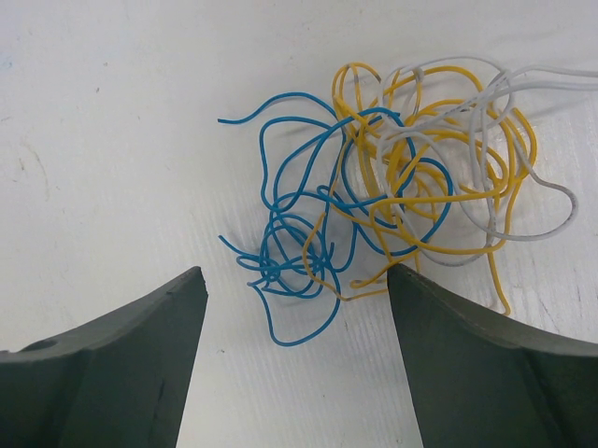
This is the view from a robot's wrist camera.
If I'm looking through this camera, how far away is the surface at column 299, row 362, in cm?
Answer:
roughly 21.6 cm
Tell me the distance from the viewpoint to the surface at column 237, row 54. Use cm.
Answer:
roughly 21.4 cm
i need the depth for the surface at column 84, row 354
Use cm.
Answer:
roughly 6.6 cm
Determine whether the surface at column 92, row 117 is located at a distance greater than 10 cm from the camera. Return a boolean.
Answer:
true
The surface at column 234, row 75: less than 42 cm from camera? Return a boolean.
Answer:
true
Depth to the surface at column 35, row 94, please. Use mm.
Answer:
roughly 260 mm
